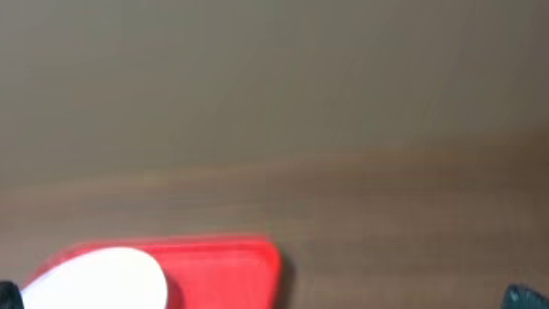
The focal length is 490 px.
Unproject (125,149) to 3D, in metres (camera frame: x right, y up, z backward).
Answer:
(-0.228, 0.009, -0.744)

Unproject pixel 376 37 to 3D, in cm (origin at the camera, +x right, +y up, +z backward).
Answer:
(12.2, 14.1, -58.3)

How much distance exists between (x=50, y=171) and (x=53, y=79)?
174 mm

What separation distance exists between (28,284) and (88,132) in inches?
9.57

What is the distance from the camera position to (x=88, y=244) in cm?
61.4

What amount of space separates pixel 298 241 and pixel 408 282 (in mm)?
129

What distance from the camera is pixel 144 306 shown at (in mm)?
492

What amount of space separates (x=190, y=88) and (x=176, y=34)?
0.078 meters

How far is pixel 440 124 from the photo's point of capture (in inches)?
24.71

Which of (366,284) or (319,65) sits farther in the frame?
(319,65)

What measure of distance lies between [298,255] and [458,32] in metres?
0.312

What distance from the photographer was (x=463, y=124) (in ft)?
2.041

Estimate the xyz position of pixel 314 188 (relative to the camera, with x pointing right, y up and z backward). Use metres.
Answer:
(0.049, -0.041, -0.614)

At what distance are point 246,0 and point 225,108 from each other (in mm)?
154

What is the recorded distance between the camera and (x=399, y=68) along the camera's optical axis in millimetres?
599

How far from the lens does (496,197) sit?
0.518m

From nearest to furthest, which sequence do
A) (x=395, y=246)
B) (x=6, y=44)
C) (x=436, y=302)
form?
(x=436, y=302), (x=395, y=246), (x=6, y=44)

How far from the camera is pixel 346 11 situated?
574 millimetres

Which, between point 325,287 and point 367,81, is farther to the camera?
point 367,81

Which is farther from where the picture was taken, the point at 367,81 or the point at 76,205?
the point at 76,205

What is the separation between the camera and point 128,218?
0.656 metres

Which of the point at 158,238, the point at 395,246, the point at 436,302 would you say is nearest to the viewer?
the point at 436,302

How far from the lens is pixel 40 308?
1.740 feet
